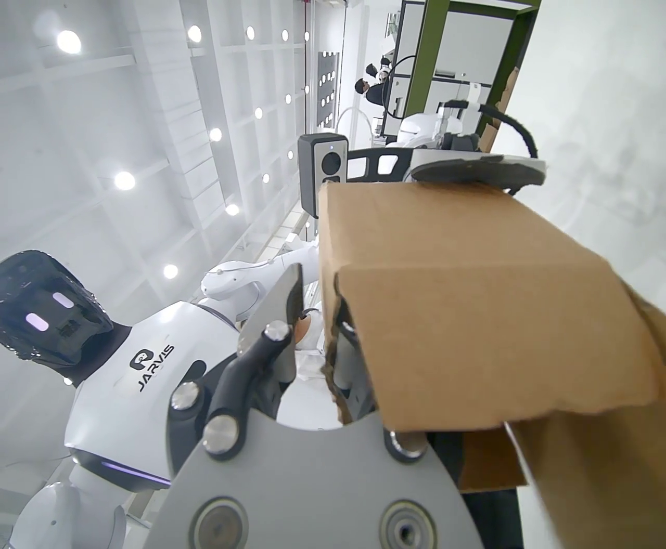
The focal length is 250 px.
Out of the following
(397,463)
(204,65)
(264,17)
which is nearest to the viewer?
(397,463)

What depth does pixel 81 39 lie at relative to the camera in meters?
2.394

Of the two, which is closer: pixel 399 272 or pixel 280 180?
pixel 399 272

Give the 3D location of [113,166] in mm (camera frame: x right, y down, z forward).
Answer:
(-2805, -1241, 3110)

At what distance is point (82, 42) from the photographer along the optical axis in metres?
2.413

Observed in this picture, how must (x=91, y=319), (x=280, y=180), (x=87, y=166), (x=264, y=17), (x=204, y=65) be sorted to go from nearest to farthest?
(x=91, y=319) → (x=87, y=166) → (x=204, y=65) → (x=264, y=17) → (x=280, y=180)

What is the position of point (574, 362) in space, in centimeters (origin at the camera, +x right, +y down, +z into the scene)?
(5.6, 2.3, 5.1)

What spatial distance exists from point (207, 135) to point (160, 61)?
44.92 inches

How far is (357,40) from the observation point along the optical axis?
522.1 cm

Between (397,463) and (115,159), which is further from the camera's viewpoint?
(115,159)

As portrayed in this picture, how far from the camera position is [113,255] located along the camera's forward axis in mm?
3286

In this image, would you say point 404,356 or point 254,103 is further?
point 254,103

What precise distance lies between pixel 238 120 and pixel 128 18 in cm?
198.3

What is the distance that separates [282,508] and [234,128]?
523.4 cm

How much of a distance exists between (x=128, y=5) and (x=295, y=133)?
12.725ft

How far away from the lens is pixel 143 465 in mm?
305

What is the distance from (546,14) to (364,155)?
0.394 metres

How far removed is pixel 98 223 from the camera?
3.064 meters

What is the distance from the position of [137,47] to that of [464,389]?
4.580 metres

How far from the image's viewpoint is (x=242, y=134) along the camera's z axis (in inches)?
179.78

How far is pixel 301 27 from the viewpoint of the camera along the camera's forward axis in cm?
529.5

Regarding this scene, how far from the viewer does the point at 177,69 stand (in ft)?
10.927

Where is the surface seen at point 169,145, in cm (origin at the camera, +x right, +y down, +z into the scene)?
(-232.7, -170.6, 357.4)
